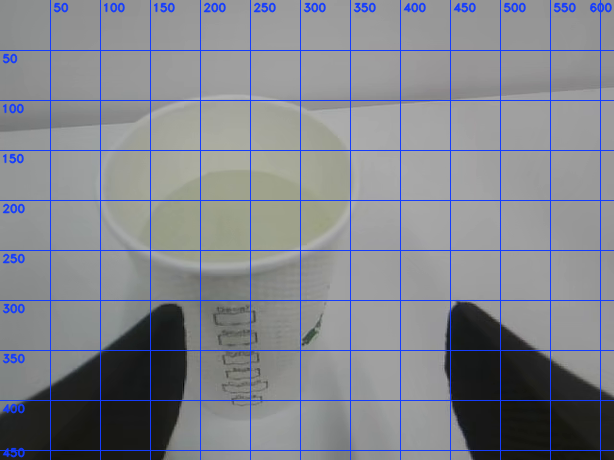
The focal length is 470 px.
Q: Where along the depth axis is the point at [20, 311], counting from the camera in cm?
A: 23.8
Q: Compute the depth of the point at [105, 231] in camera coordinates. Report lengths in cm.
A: 28.4
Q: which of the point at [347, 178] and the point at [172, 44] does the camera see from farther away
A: point at [172, 44]
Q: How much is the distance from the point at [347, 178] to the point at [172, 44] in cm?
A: 27.0
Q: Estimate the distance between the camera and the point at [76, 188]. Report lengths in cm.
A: 31.4
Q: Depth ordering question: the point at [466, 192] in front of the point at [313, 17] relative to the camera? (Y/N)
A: Y
